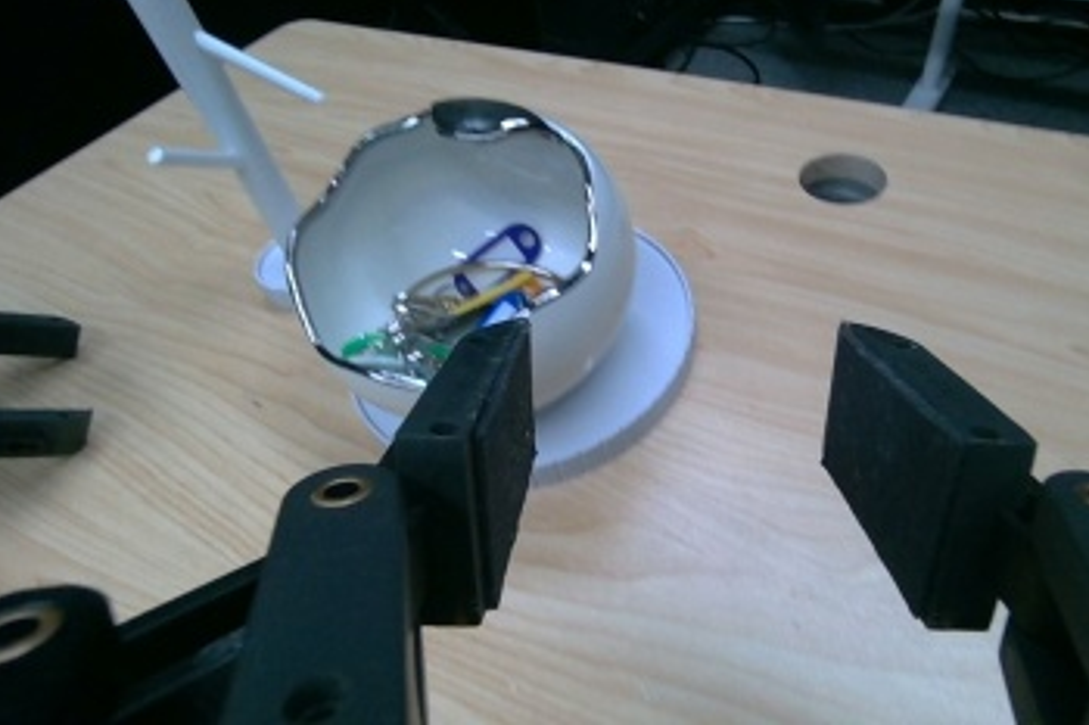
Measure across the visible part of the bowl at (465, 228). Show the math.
Real size ≈ 13.6 cm
Opposite edges: (286, 262), (631, 247)
Size in pixels = √((631 − 286)² + (262 − 247)²) = 345 px
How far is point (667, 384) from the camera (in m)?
0.294
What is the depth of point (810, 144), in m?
0.419
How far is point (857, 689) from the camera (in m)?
0.222
